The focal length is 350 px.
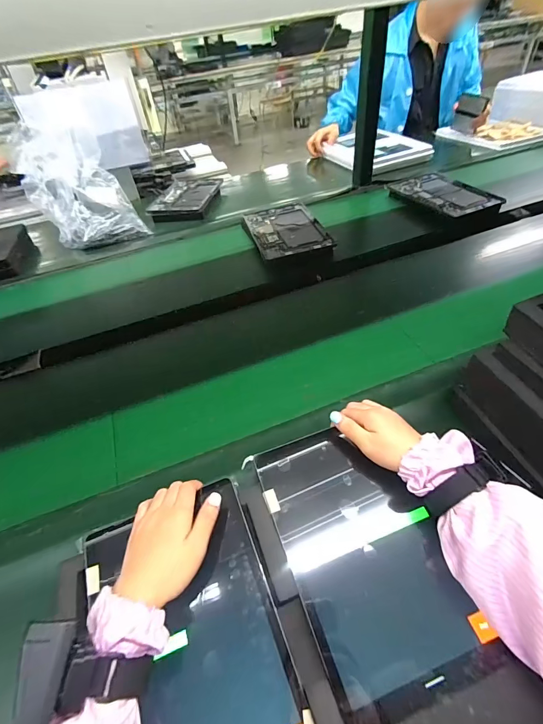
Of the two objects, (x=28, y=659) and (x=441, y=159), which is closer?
(x=28, y=659)

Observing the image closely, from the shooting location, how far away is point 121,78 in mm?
985

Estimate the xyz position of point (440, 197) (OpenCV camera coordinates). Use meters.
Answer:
(0.443, -0.430, 0.913)

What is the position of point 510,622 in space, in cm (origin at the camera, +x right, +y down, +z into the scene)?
(19.9, 21.7, 29.0)

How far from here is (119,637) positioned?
0.856ft

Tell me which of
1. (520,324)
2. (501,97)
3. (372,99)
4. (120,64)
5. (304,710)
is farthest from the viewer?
(501,97)

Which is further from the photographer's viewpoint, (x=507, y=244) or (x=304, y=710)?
(x=507, y=244)

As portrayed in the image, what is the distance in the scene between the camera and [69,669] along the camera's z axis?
239 millimetres

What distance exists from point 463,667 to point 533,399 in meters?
0.260

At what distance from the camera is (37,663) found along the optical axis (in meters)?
0.237

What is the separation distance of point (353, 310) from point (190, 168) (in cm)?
86.5

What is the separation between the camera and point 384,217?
1031 mm

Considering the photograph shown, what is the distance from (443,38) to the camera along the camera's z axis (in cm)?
126.4

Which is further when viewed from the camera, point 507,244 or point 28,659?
point 507,244

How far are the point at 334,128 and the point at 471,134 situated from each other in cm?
50.4

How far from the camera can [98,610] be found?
0.284 metres

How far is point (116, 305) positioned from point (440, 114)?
4.747 ft

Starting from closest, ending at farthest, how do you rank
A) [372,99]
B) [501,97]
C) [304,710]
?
[304,710]
[372,99]
[501,97]

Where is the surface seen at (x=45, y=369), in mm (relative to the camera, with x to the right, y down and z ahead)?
(-429, 15, 662)

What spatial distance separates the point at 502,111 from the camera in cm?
134.9

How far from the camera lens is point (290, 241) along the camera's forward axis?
0.825 metres

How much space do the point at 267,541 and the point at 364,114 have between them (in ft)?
3.322

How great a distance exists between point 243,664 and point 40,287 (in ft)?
2.902
